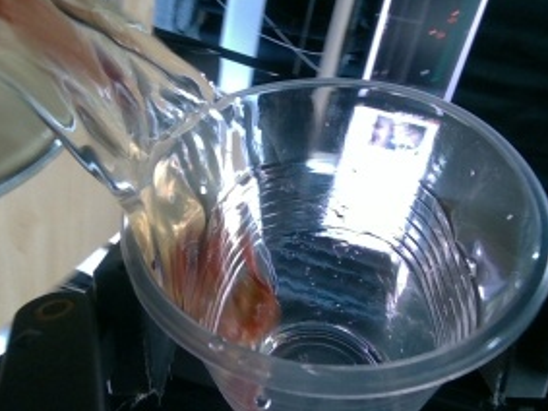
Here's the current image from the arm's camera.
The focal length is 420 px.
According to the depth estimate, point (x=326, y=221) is 0.15 meters from the camera.
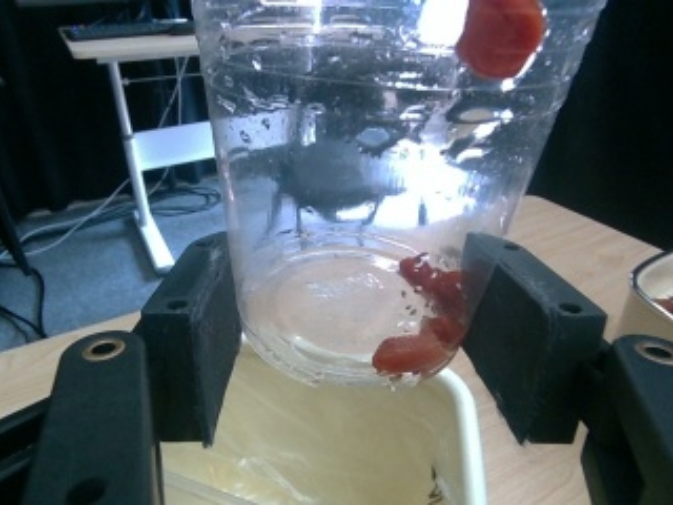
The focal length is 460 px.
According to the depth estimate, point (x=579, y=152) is 1.51 meters from the camera.
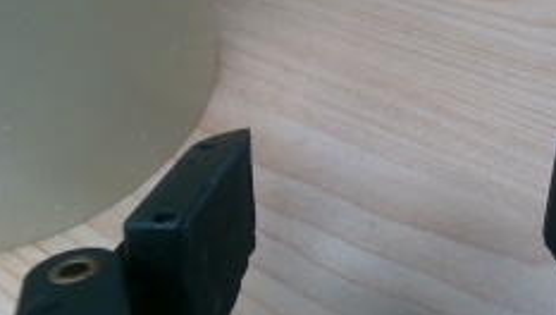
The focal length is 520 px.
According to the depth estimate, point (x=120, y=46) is 0.13 meters from the camera.
